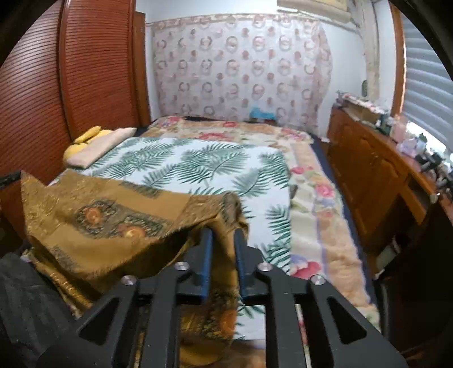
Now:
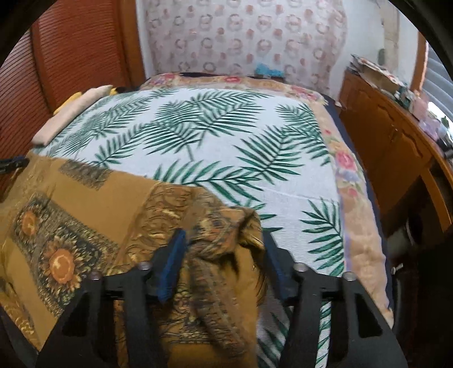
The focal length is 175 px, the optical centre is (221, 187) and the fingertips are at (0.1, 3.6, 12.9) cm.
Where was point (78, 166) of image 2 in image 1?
[135, 185]
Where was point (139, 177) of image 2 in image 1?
[182, 193]
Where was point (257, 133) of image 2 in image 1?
[244, 172]
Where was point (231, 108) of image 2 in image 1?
[229, 156]
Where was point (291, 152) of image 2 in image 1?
[263, 182]
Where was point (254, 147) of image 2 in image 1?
[242, 181]
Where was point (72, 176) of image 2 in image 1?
[133, 190]
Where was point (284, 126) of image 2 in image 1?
[261, 167]
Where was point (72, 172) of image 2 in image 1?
[132, 188]
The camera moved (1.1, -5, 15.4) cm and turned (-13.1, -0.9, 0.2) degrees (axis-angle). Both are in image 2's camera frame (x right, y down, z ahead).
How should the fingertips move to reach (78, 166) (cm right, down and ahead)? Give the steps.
In image 1: (135, 185)
Lens distortion: too large to triangulate
Depth ≈ 16.6 cm
Right of the camera ≈ -18.2 cm
Down from the camera ≈ -2.8 cm
Offset = (right, down, depth) − fingertips = (-18.2, -2.8, 16.6) − (0.1, 3.6, 12.9) = (-18.3, -6.4, 3.7) cm
Between the fingers? no
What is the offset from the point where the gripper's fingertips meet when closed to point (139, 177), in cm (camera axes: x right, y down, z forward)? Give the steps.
In image 1: (182, 193)
Lens distortion: too large to triangulate
Depth ≈ 15.4 cm
Right of the camera ≈ -7.8 cm
Down from the camera ≈ -1.0 cm
Offset = (right, down, depth) − fingertips = (-7.8, -1.0, 15.4) − (0.1, 3.6, 12.9) = (-7.9, -4.6, 2.5) cm
Between the fingers? no
